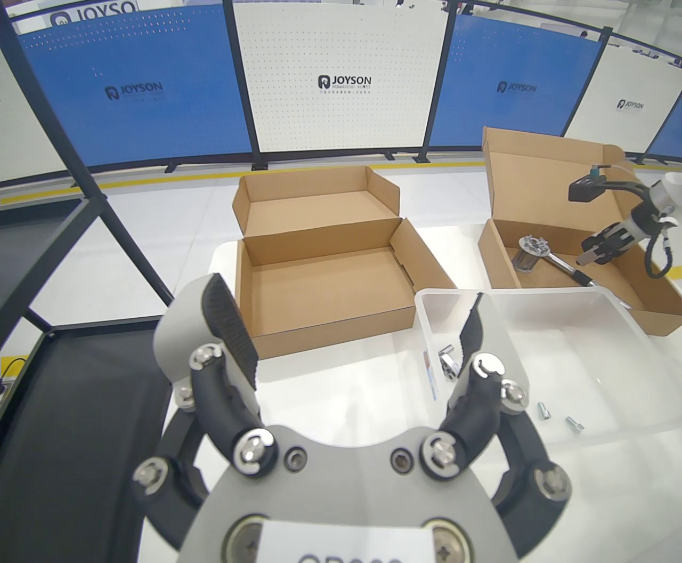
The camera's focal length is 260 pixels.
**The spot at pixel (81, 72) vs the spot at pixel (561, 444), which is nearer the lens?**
spot at pixel (561, 444)

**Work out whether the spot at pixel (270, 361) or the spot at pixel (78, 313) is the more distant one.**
spot at pixel (78, 313)

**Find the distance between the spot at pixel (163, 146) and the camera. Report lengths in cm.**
180.1

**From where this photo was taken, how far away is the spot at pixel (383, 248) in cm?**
55.5

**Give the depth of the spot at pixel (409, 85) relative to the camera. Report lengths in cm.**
178.9

